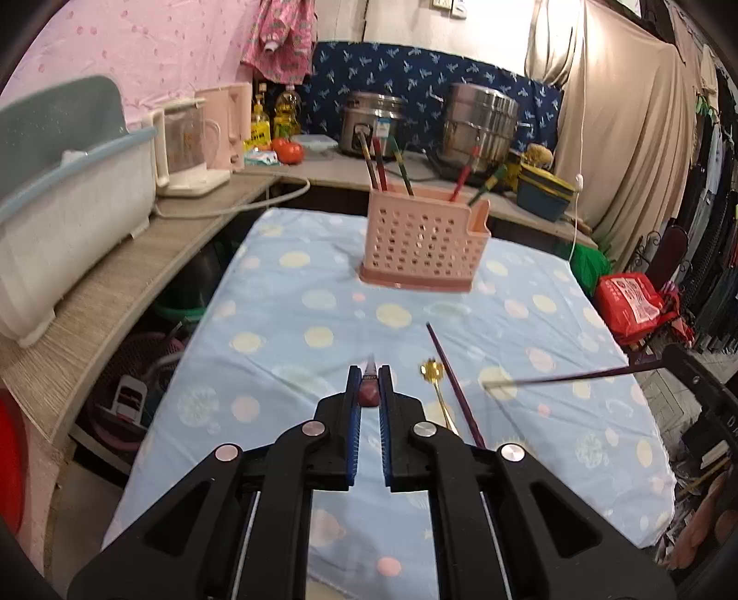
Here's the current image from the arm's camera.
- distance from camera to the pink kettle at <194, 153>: 47.3 cm
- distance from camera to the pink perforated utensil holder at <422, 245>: 39.6 cm
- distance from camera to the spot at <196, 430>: 22.1 cm
